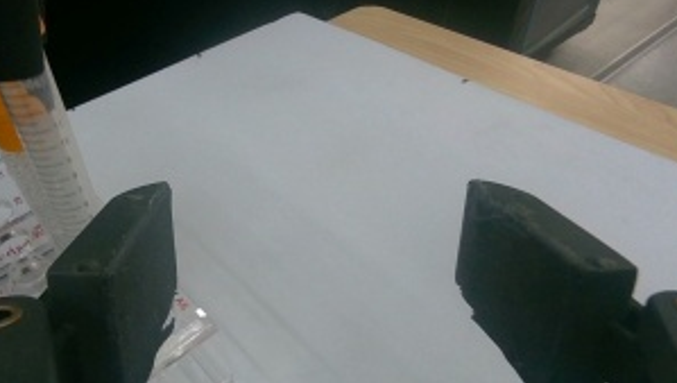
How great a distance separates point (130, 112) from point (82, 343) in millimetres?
348

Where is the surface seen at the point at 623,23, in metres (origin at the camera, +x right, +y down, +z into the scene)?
(1.113, -0.655, 2.112)

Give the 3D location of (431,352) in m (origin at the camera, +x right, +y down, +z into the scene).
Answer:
(0.043, 0.075, 0.230)

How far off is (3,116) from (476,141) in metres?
0.283

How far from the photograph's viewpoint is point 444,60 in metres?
0.479

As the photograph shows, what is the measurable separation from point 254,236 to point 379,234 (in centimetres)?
7.2

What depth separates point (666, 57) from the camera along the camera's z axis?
6.251ft

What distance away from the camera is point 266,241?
0.919ft

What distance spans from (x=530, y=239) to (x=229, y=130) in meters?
0.311

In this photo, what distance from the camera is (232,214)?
29.6 centimetres

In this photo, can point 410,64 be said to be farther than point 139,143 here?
Yes

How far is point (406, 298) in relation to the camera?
25.3 cm

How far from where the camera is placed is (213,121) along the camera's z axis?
0.370 m

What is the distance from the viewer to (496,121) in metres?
0.370

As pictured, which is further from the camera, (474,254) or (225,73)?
(225,73)

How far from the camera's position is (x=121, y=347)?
0.069 m

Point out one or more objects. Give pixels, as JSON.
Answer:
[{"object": "held tube", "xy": [35, 155]}]

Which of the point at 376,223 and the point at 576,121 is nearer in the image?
the point at 376,223
